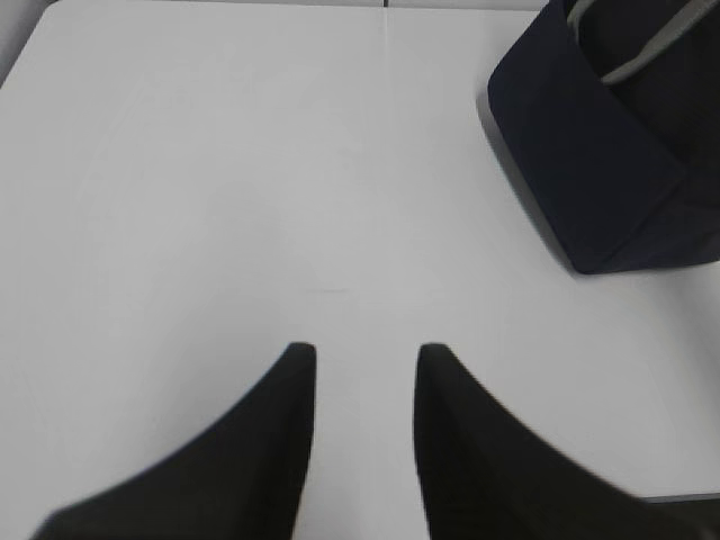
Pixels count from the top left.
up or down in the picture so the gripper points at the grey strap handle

up

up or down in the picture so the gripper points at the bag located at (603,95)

up

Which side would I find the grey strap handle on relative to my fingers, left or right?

right

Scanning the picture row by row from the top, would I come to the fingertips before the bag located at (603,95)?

no

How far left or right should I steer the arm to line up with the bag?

17.1 cm right

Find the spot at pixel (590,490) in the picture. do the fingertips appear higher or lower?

higher

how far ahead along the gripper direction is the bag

about 31.6 cm

